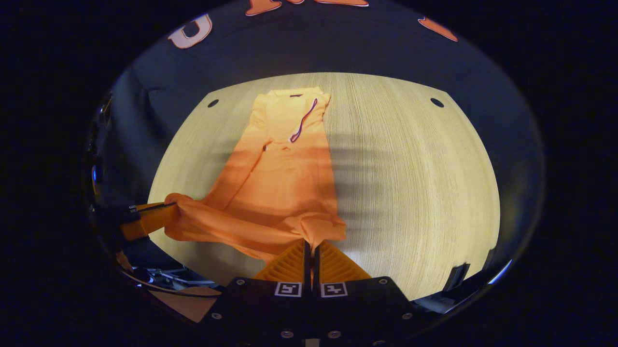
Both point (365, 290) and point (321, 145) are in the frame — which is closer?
point (365, 290)

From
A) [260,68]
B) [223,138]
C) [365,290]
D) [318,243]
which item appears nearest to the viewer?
[365,290]

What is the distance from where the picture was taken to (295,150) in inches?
11.66

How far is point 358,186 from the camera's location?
0.857ft

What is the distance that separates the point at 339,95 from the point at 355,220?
0.396 metres

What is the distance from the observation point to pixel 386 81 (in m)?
0.427

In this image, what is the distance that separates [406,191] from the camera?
0.801 ft

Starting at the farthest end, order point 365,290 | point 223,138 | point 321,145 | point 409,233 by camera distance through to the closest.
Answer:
point 223,138 > point 321,145 > point 409,233 > point 365,290

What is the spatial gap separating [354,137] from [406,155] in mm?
124

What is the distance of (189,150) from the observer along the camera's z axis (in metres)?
0.371

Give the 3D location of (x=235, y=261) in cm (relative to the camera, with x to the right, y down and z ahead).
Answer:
(-13.4, 17.3, 22.0)

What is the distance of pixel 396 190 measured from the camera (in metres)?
0.248

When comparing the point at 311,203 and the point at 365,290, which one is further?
the point at 311,203

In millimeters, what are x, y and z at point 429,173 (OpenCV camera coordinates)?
(251, -11, 254)

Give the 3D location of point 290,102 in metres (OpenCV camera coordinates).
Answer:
(-0.050, -0.228, 0.369)

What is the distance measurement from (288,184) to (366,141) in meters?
0.195

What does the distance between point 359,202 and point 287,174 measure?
5.43 inches

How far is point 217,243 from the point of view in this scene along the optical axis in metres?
0.239

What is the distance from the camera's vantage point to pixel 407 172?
10.32 inches

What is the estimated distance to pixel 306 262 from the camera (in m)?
0.105

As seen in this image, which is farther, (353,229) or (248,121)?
(248,121)

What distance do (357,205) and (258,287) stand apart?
0.214 m

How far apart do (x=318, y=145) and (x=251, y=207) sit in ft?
0.609
